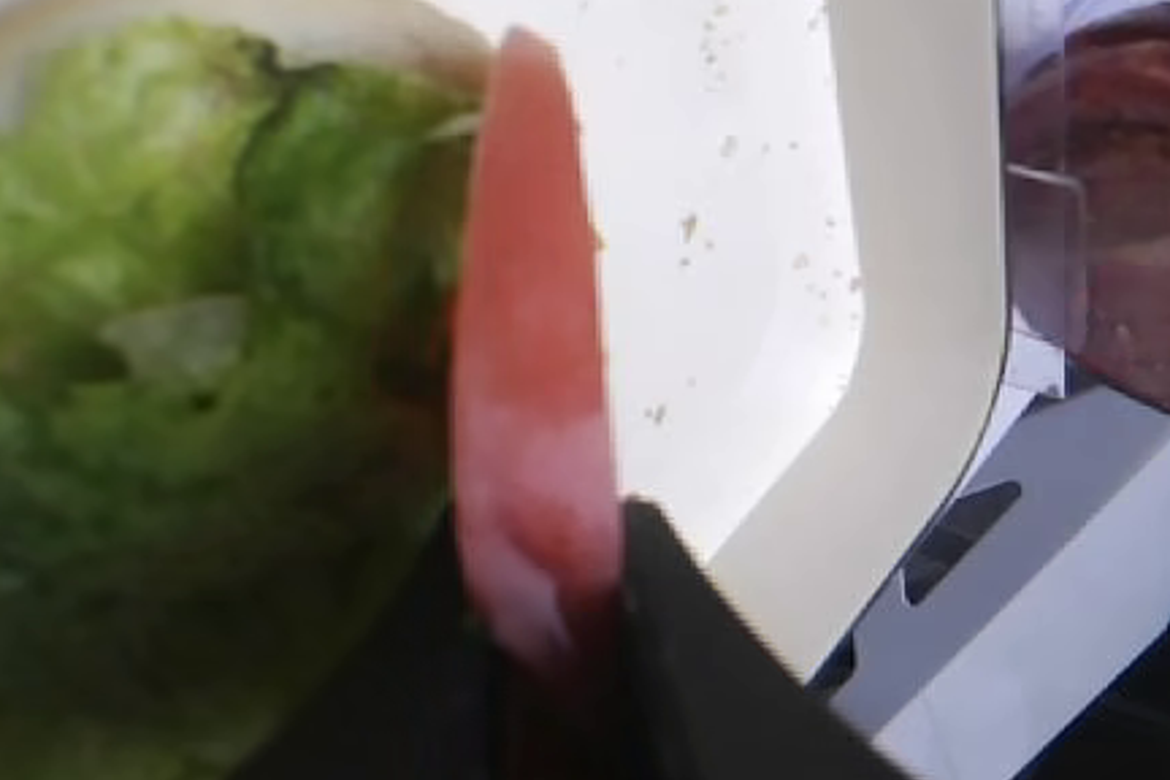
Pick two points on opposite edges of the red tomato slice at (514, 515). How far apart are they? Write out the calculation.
Real size ≈ 1.2 cm
Endpoints: (459, 520), (618, 507)
Apparent size = √((618 - 459)² + (520 - 507)²) = 160 px
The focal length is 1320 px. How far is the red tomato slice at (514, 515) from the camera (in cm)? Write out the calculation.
Distance from the camera = focal length · real size / apparent size = 1320 · 1.2 / 160 = 9.9 cm
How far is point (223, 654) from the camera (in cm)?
12.1
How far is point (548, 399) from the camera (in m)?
0.098
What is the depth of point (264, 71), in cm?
11.1
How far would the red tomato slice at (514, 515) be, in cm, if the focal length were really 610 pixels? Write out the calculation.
Distance from the camera = focal length · real size / apparent size = 610 · 1.2 / 160 = 4.6 cm
